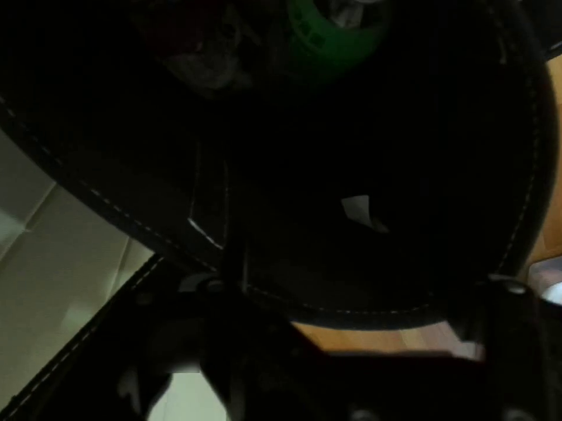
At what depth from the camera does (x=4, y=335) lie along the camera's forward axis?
0.718 ft

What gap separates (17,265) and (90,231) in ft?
0.231

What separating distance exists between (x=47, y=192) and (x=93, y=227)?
1.69 inches

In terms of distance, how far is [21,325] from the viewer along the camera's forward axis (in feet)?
0.753

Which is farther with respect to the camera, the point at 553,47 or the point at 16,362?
the point at 16,362

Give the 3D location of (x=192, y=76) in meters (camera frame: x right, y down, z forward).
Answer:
(-0.074, -0.112, 0.354)

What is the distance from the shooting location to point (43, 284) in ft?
0.831

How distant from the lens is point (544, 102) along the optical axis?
0.538ft

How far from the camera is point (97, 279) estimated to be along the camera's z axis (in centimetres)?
29.8

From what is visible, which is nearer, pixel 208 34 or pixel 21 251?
pixel 21 251

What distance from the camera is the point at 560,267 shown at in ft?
3.980

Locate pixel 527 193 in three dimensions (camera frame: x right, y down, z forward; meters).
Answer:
(0.101, -0.007, 0.184)

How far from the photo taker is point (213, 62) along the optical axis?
354 mm

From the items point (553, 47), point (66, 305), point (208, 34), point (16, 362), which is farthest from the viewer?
point (208, 34)

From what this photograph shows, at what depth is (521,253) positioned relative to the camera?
0.190 metres

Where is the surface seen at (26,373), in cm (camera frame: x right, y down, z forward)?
(-13.7, 8.8, 22.3)

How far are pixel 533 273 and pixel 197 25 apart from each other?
1.233 meters

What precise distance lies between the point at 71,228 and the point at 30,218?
0.032 meters

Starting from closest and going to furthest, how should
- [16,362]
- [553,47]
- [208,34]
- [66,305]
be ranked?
[553,47], [16,362], [66,305], [208,34]

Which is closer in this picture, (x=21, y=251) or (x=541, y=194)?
(x=541, y=194)

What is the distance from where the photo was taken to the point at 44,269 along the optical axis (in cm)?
25.8

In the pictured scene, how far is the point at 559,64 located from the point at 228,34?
86.8 cm

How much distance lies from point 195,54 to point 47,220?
17.2 cm
